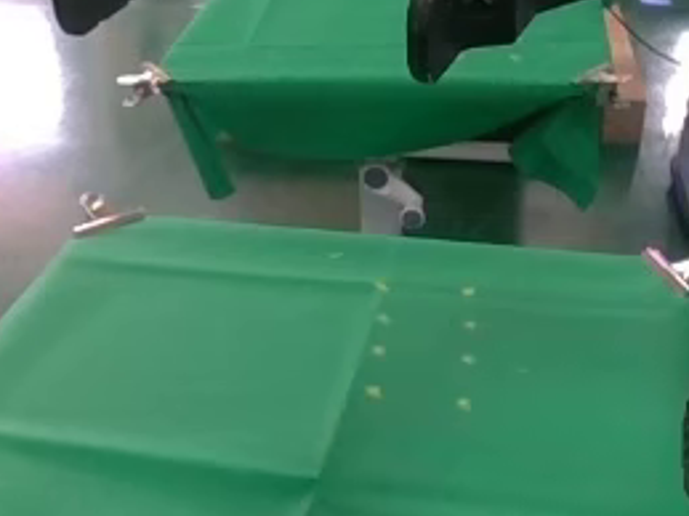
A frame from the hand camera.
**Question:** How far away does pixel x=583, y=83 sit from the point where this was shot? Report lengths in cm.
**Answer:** 144.2cm

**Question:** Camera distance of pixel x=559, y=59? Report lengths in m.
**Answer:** 1.488m

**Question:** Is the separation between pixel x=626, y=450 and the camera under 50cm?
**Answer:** no

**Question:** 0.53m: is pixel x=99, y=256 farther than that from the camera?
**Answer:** yes

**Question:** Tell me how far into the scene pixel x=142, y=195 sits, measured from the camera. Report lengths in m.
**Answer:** 2.534m

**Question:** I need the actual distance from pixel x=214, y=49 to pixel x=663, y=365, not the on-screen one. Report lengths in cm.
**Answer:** 78.2cm

